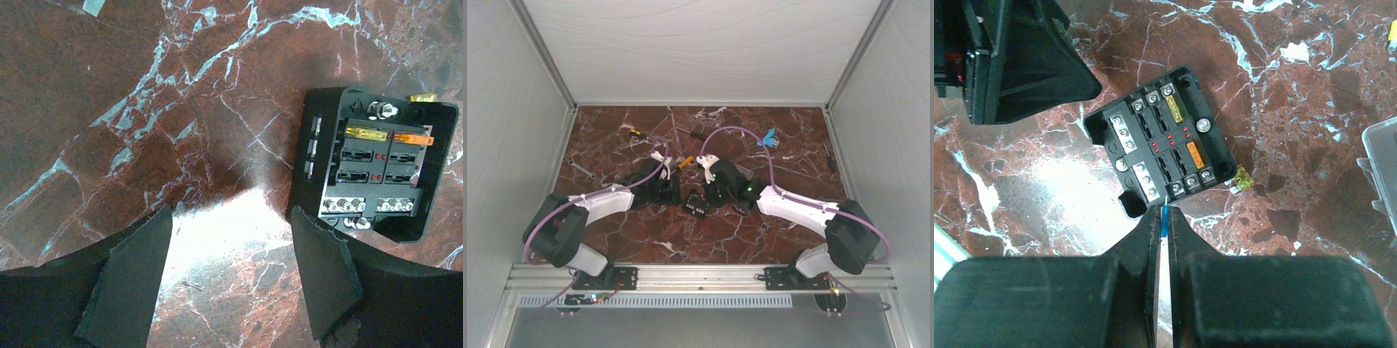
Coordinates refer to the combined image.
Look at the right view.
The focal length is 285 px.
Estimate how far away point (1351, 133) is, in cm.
20.9
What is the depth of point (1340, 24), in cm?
20.2
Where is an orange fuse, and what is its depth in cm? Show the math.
Pixel: (1194, 154)
Endpoints: (1189, 142), (1202, 168)
Size in the image = √((1202 - 1189)² + (168 - 142)²) = 29 px
True size ≈ 2.0 cm
Depth = focal length · true size / size in the image = 285 · 2.0 / 29 = 19.7 cm
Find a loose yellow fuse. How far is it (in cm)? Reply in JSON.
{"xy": [1244, 182], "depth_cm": 22.3}
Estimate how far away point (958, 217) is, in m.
0.271
